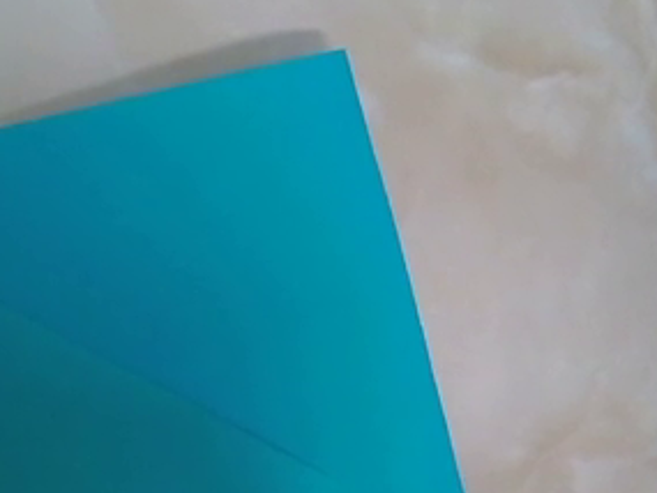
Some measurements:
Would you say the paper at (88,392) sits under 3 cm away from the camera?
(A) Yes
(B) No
B
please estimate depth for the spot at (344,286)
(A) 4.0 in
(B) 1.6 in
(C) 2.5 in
A
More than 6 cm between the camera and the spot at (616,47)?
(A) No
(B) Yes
B
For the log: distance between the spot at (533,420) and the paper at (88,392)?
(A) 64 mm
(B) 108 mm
A
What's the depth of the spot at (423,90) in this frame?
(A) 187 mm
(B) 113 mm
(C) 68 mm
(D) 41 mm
B
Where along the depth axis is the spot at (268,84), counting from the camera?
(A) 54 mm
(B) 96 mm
B
